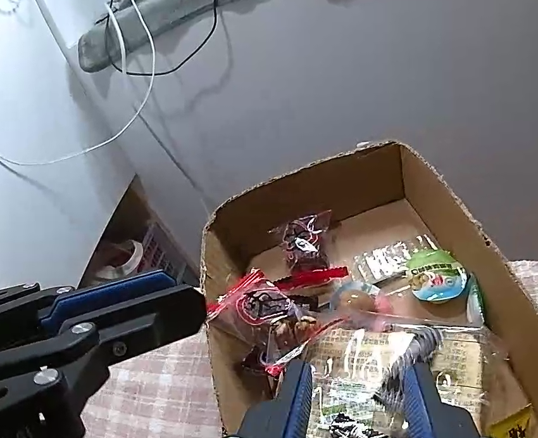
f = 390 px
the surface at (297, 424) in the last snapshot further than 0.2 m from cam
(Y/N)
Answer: N
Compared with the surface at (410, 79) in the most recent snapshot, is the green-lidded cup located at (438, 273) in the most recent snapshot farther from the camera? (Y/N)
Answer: N
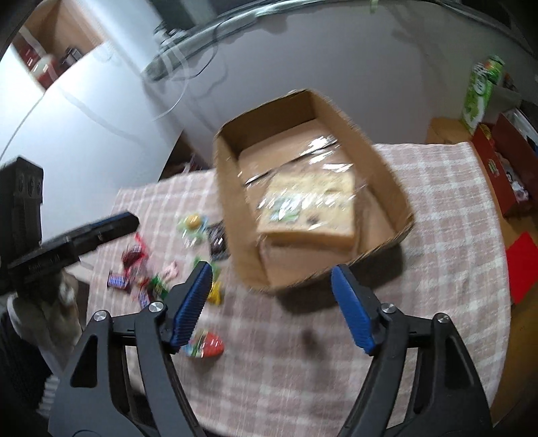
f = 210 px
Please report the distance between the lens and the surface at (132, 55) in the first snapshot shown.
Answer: I'd say 0.60 m.
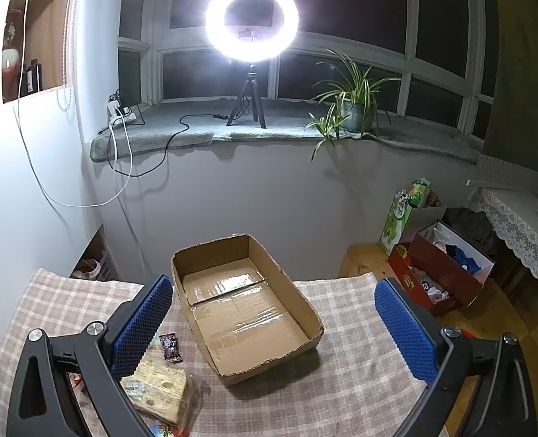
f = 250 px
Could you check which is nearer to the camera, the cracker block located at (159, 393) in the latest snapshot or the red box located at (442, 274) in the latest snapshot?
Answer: The cracker block is nearer the lens.
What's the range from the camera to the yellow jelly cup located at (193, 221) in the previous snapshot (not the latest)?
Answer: 0.29 m.
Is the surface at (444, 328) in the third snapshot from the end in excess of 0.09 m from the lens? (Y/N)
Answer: Y
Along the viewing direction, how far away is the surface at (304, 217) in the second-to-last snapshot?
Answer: 0.21 m from the camera.
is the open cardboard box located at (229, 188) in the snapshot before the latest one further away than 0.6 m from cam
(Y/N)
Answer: N
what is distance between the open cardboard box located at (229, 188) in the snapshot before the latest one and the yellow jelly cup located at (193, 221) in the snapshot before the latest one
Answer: My estimate is 0.08 m.
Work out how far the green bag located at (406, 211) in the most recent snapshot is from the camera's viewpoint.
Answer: Looks like 0.78 m.
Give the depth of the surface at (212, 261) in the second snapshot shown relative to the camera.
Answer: It's 0.27 m away.
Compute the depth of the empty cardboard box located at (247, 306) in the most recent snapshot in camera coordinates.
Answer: It's about 0.41 m away.
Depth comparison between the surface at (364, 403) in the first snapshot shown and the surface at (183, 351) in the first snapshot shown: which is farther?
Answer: The surface at (183, 351) in the first snapshot shown is the farther one.
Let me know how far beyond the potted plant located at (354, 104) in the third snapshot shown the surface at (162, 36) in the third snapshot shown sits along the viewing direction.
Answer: Around 0.38 m, I think.
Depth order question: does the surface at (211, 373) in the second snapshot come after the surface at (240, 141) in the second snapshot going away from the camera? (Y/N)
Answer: N
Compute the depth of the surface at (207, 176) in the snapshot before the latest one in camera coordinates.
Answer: Maybe 0.36 m.
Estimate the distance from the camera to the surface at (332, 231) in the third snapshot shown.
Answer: About 0.89 m from the camera.
